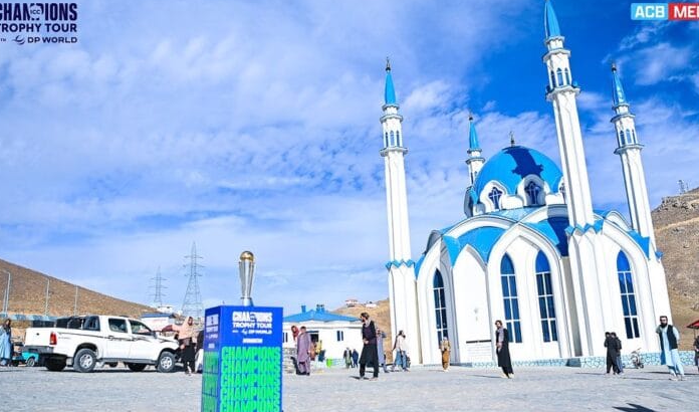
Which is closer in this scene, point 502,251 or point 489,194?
point 502,251

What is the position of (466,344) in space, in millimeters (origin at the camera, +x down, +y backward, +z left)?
(7036, -28523, -5967)

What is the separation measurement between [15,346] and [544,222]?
1149 inches

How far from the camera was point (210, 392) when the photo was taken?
669 centimetres

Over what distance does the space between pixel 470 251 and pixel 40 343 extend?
66.2ft

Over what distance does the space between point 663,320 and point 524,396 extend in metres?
6.83

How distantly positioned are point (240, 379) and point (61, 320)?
15.0 metres

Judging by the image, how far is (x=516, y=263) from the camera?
28789mm

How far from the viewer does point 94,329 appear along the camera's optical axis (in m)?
18.4

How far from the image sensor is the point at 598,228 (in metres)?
26.4

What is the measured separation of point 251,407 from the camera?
660 centimetres

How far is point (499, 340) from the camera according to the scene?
16540 mm

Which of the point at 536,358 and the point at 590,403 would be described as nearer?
the point at 590,403

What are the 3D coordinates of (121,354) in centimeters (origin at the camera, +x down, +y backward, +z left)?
(489, -1874, 753)

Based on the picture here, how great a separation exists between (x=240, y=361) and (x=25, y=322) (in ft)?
208

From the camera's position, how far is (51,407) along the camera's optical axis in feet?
27.9

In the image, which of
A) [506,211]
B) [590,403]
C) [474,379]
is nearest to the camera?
[590,403]

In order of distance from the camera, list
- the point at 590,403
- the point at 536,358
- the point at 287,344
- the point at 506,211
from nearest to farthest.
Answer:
1. the point at 590,403
2. the point at 536,358
3. the point at 506,211
4. the point at 287,344

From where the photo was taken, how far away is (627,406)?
890 centimetres

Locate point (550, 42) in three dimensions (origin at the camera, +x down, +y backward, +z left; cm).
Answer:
(-869, -2973, -1073)

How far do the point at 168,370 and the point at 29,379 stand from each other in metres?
5.44

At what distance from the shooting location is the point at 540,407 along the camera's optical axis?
846cm
